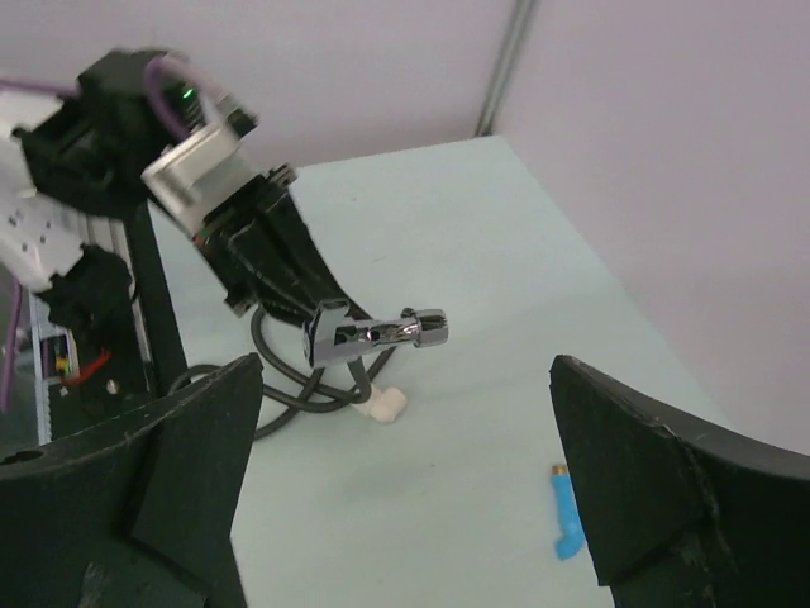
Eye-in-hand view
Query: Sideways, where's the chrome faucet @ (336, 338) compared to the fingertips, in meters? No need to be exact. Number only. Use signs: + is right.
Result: -0.04
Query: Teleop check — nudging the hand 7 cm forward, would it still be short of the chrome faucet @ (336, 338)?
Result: yes
